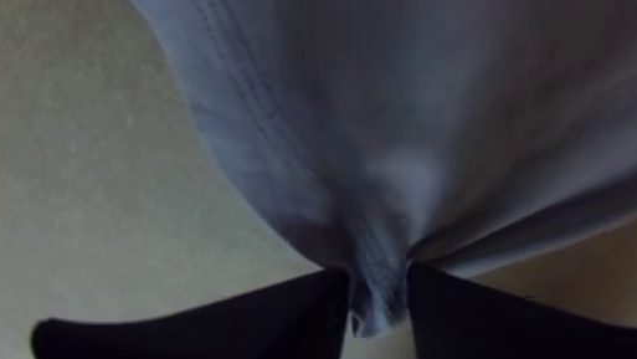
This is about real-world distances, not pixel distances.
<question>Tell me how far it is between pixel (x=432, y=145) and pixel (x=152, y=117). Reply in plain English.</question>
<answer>Pixel (x=152, y=117) lies at a distance from pixel (x=432, y=145) of about 6.6 cm.</answer>
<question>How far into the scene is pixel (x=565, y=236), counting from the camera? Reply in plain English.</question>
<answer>Measured from the camera, pixel (x=565, y=236) is 10.5 cm away.</answer>
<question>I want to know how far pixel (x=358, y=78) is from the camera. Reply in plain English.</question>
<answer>The range from the camera to pixel (x=358, y=78) is 8.5 cm.</answer>
